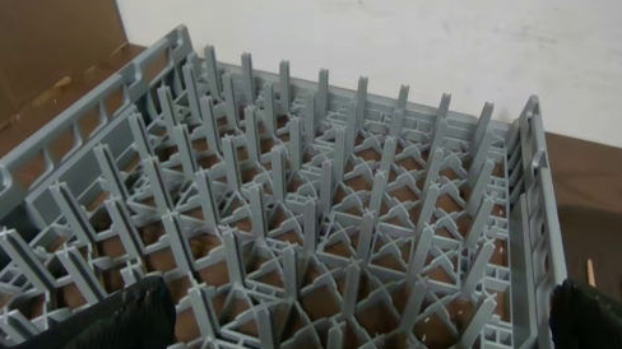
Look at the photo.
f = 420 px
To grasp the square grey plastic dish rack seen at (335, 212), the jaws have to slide left.
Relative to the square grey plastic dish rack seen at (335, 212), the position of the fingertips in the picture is lower.
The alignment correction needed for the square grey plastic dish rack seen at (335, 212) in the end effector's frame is 2.4 cm to the left and 18.2 cm down.
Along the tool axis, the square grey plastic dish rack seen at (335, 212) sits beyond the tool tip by 31.0 cm.
